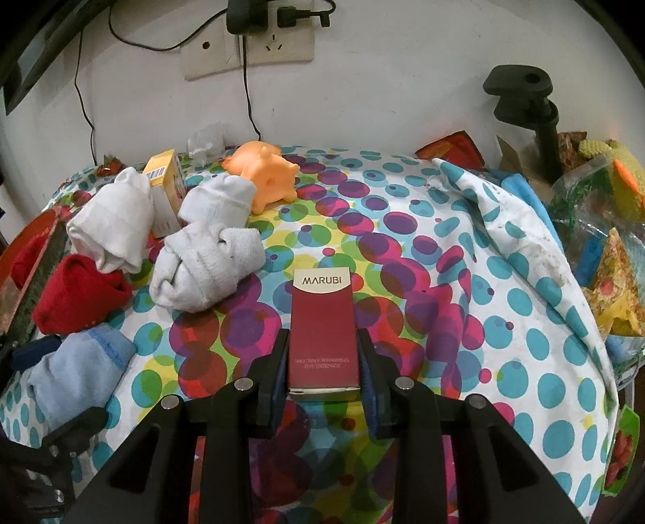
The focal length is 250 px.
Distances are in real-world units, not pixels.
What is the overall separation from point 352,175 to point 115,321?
0.784 ft

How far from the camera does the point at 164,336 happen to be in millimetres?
128

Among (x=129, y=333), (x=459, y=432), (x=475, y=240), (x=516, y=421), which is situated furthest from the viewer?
(x=475, y=240)

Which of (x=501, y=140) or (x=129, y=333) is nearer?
(x=129, y=333)

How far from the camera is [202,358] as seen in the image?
12.1cm

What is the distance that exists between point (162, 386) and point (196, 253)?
78 millimetres

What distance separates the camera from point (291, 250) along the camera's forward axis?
0.167 m

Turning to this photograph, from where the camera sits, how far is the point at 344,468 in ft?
0.290

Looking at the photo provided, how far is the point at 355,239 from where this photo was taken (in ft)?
0.570

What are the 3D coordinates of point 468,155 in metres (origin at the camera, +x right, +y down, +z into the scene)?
(0.170, -0.147, 0.230)

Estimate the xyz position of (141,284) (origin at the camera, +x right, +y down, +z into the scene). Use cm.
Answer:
(-13.6, 0.2, 15.1)

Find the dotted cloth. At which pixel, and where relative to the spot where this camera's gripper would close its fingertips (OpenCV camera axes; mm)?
(403, 226), offset (61, -79, 53)

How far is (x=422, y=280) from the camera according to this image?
151mm

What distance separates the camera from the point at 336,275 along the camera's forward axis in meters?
0.122

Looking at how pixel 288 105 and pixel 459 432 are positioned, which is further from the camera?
pixel 288 105

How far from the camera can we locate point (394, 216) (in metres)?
0.190

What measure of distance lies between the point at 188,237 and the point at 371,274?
0.366ft

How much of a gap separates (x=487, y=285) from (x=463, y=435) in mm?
121
